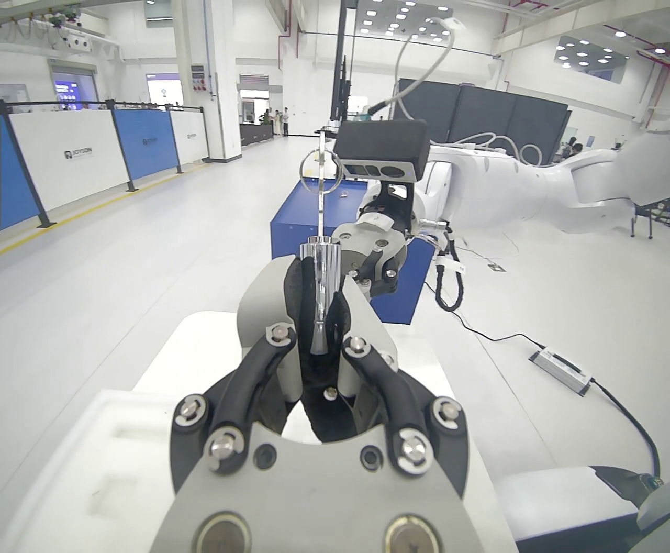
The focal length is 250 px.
What is the distance between the surface at column 242, row 172 and the surface at column 192, row 164, measured point to point (metres)? Answer: 1.42 m
Estimate the distance from the camera to the surface at column 87, row 224. Answer in metres. Answer: 2.51 m
Tell me the distance between the surface at column 160, row 384 and the surface at column 190, row 245. Answer in metres. Answer: 2.03 m
Need depth of the surface at column 163, row 491 from the camera. Answer in metres. Answer: 0.29 m
From where the camera sits, does the surface at column 190, row 245 lie nearer than the surface at column 242, row 172? Answer: Yes
From the camera, how far is the surface at column 192, row 164 (metres)? Answer: 5.39 m
What is the depth value of the surface at column 450, row 93 (metres)? Answer: 3.40 m
If I'm looking through this camera, how far away is the surface at column 160, row 384 (metres)? Answer: 0.45 m
